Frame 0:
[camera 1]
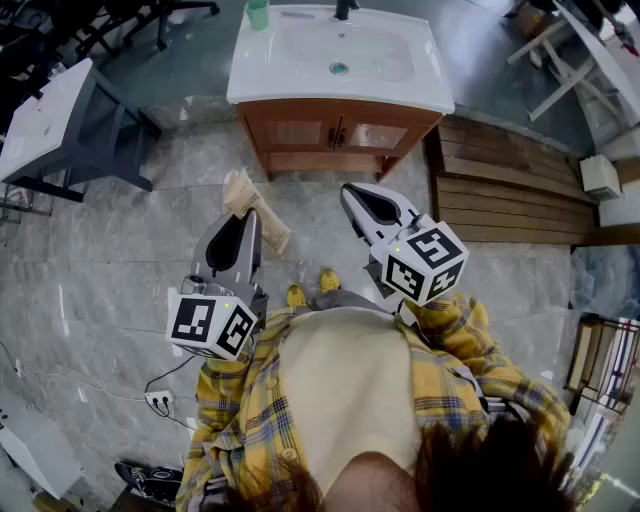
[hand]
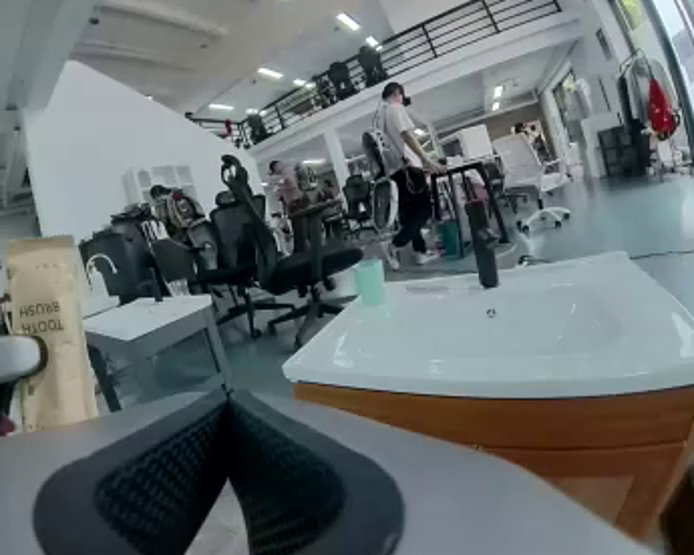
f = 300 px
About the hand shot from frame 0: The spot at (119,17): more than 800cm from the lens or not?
No
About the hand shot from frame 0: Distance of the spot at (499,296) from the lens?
Around 58.6cm
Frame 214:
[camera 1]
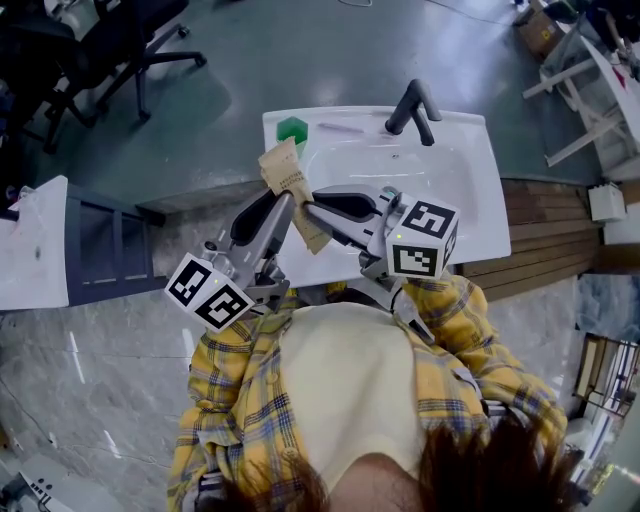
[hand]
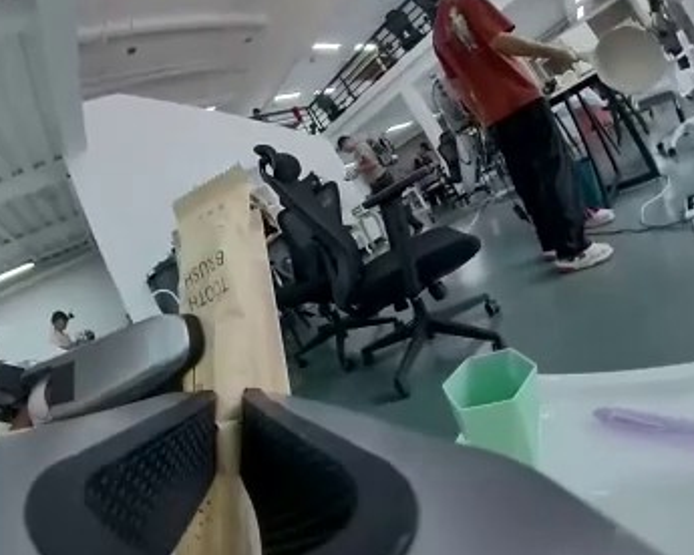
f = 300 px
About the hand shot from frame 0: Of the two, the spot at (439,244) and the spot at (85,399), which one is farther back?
The spot at (439,244)
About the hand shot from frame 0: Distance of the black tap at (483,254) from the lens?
Around 61.8cm
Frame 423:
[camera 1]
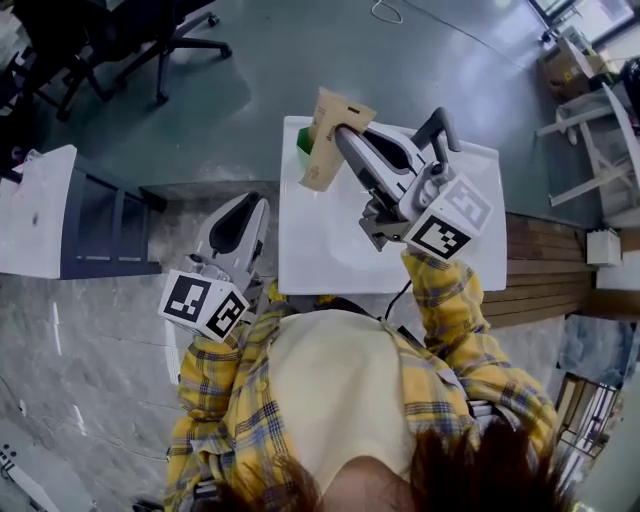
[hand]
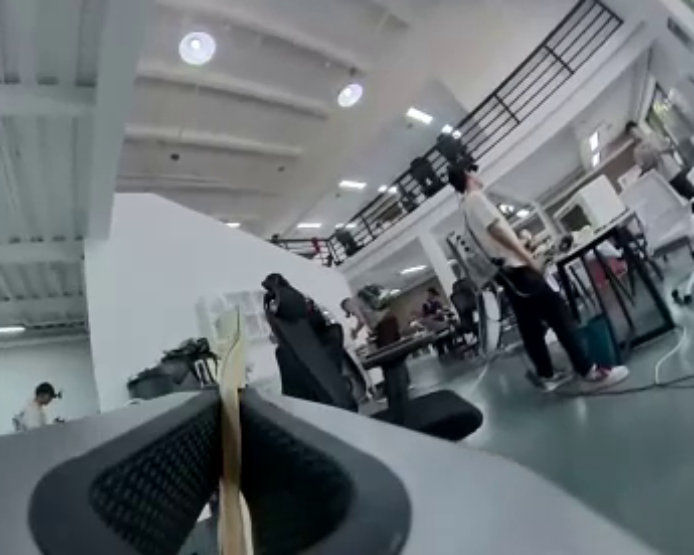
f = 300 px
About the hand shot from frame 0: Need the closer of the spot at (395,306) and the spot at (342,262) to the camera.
The spot at (395,306)
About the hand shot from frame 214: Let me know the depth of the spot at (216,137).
Around 336.9cm
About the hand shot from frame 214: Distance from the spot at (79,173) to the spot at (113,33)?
Around 398.7cm
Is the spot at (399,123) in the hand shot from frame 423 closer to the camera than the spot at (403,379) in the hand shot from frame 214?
No
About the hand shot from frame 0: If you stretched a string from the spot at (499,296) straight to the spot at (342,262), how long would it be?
Around 106.2cm
